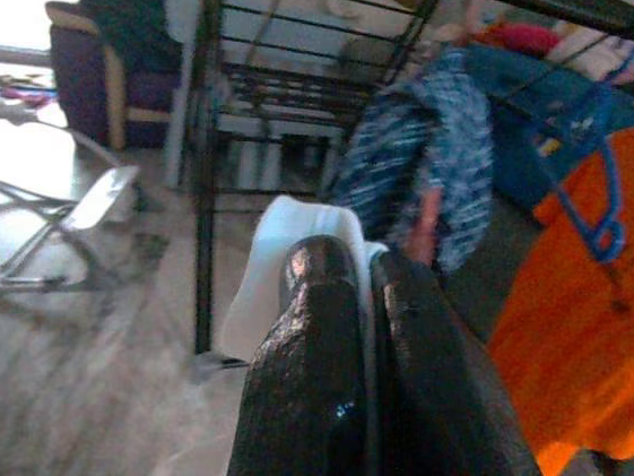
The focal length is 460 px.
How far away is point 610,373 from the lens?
18.78 inches

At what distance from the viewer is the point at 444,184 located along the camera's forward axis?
13.66 inches

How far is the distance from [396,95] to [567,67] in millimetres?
828

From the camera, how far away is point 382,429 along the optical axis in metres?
0.065

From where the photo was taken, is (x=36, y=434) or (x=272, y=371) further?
(x=36, y=434)

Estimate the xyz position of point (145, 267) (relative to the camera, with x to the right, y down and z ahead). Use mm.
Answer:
(-409, 70, 1087)

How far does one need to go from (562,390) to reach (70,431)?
2.419 feet

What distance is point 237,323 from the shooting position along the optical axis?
12.1 cm

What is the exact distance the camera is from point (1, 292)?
0.928 meters

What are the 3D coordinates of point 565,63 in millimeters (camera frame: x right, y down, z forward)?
(532, -373, 961)

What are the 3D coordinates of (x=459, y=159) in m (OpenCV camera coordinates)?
(0.109, -0.060, 0.347)

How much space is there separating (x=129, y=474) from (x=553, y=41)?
1242mm

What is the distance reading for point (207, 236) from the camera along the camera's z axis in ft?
2.576

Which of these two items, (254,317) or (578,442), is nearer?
(254,317)

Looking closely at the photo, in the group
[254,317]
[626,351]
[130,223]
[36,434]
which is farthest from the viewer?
[130,223]

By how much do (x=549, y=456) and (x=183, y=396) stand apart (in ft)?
1.972

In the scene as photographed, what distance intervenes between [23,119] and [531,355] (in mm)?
1166

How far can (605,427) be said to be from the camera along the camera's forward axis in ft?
1.555

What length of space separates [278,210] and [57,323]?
0.944 meters

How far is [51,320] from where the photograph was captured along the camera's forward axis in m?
0.901

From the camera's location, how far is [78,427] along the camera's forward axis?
744 mm

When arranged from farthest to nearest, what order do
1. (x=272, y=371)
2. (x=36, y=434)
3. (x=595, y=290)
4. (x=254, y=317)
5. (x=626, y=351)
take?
(x=36, y=434)
(x=595, y=290)
(x=626, y=351)
(x=254, y=317)
(x=272, y=371)

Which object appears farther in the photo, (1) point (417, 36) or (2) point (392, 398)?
(1) point (417, 36)
